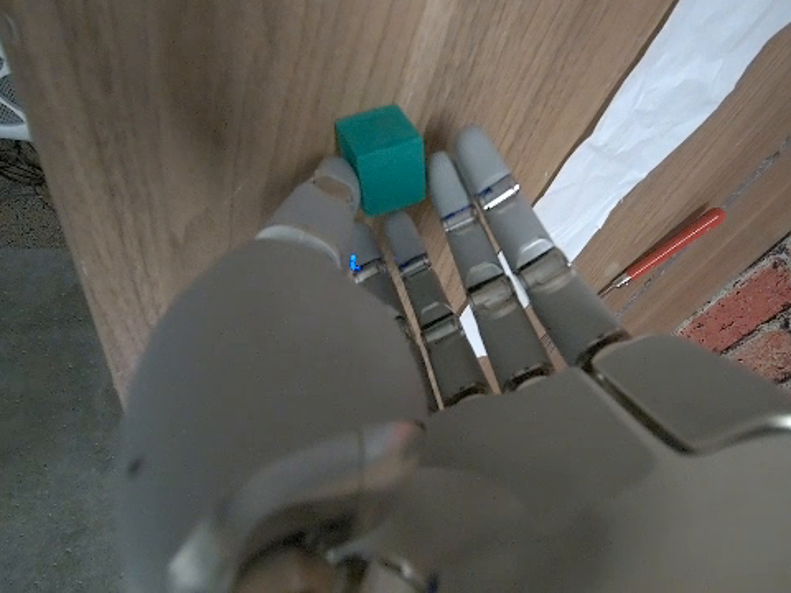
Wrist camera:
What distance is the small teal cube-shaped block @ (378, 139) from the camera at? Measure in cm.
12.4 cm.
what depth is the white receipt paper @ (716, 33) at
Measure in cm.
18.6 cm.
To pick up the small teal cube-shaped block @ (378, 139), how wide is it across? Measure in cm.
2.4 cm.
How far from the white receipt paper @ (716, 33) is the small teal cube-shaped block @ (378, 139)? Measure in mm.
190 mm.
